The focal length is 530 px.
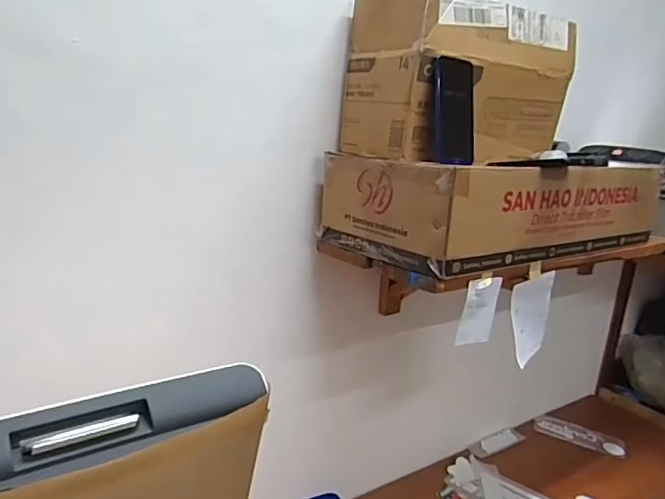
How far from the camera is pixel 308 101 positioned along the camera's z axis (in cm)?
89.9

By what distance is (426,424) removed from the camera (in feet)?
4.392

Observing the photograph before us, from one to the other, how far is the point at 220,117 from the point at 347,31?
26.8 centimetres

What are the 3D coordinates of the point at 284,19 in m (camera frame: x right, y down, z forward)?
(-0.076, -0.352, 0.819)

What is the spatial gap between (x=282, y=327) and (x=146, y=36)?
1.832 feet

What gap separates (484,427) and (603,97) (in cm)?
95.3

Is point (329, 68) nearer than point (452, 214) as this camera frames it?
No

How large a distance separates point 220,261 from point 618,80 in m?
1.167

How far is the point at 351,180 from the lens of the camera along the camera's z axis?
2.819 feet

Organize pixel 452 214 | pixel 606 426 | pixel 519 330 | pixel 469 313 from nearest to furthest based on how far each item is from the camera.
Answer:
pixel 452 214, pixel 469 313, pixel 519 330, pixel 606 426

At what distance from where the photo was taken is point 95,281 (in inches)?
33.65

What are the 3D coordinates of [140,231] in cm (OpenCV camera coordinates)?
(-31.8, -3.0, 85.8)

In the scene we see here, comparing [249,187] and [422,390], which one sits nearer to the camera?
[249,187]

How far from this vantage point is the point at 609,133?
1496 mm

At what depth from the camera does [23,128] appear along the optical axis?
71.5 centimetres

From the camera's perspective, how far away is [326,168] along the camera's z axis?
921 millimetres

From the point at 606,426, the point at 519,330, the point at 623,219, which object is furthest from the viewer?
the point at 606,426

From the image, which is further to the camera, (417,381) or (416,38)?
(417,381)

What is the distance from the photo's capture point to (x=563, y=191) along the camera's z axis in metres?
0.865

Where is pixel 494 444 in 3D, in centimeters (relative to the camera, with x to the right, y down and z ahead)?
(45.1, 54.9, 147.8)

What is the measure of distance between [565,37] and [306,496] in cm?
103.8

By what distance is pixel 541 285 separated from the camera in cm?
89.5

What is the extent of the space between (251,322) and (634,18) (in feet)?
3.985
